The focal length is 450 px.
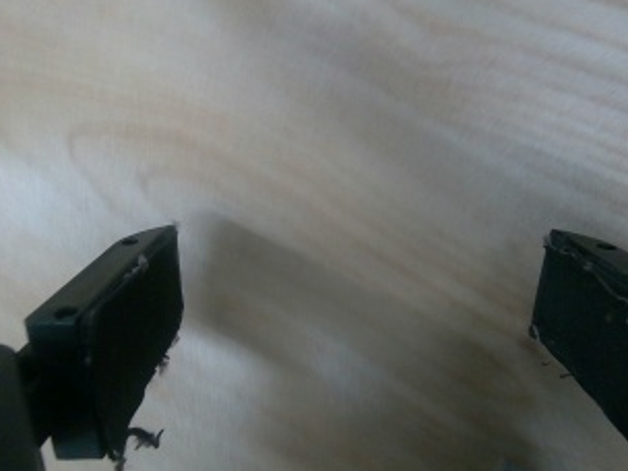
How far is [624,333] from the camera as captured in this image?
0.228ft

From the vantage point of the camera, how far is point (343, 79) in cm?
10.7

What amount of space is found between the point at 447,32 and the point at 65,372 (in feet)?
0.34

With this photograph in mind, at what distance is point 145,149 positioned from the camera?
0.11 meters

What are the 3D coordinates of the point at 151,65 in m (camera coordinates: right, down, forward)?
(-0.040, -0.042, 0.109)

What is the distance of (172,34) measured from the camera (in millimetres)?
109

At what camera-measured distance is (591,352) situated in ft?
0.25

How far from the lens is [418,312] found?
0.350ft

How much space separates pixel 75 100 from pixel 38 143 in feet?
0.05

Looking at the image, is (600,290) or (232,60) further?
(232,60)

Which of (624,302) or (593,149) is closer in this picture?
(624,302)

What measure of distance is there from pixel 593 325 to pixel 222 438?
0.09 meters

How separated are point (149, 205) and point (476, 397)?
9.1 centimetres

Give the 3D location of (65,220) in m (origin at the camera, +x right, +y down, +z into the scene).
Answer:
(-0.062, -0.004, 0.111)

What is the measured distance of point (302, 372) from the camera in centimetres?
10.9

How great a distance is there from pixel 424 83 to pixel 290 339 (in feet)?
0.23

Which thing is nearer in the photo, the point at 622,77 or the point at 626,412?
the point at 626,412

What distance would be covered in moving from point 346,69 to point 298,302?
0.187ft

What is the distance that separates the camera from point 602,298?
73 mm

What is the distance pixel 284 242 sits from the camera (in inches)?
4.26

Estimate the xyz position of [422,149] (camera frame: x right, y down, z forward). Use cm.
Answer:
(2.6, -2.0, 10.6)
